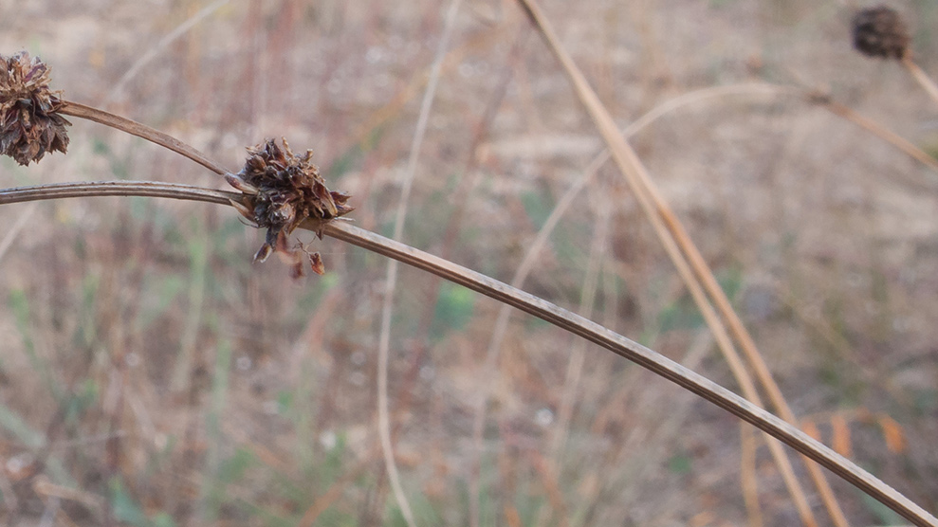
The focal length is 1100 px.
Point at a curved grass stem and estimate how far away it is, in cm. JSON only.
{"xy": [139, 132], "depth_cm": 9.5}
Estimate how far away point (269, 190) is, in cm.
9.7
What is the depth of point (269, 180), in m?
0.098
